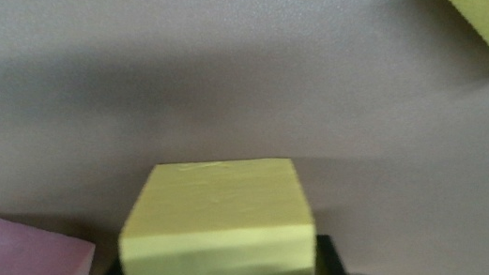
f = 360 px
- To keep a tool well away from the yellow block at (x=219, y=250), on which side of the pink block at (x=14, y=273) should it wait, right or left in the image? Format: JSON
- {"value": "left"}
- Would the claim 'the pink block at (x=14, y=273) sits to the left of the yellow block at (x=219, y=250) from the camera's view' be a mistake? Format: JSON
- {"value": "no"}
